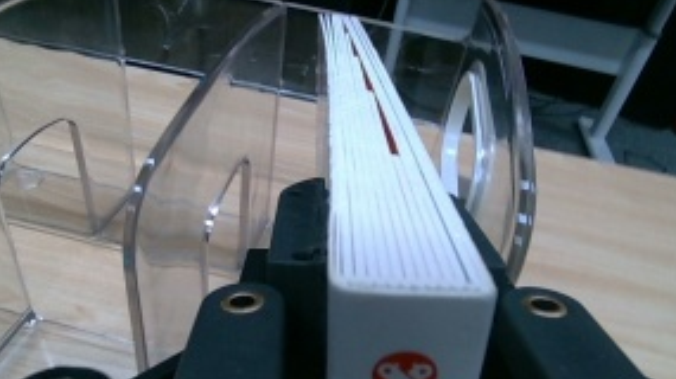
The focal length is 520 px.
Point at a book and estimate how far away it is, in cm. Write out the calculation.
Position in the image: (399, 257)
Edge pixels: (328, 254), (477, 252)
Apparent size = sqrt((477 - 328)^2 + (254 - 252)^2) = 149 px
Physical size ≈ 2.0 cm
Depth = focal length * physical size / apparent size = 520 * 2.0 / 149 = 7.0 cm
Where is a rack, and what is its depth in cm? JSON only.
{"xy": [55, 174], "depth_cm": 30.4}
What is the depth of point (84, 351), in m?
0.22
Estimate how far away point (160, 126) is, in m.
0.36
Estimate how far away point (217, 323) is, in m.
0.07
